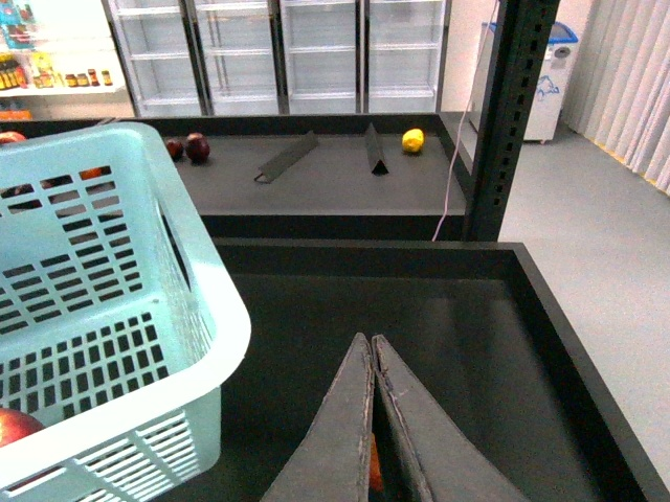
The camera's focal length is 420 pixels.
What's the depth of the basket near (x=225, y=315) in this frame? 20.8 cm
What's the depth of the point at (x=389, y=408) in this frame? 7.5 cm
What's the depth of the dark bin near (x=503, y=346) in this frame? 65.4 cm
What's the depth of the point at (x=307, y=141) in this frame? 138.1 cm
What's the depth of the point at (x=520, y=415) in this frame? 55.0 cm
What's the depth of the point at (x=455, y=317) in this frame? 71.1 cm
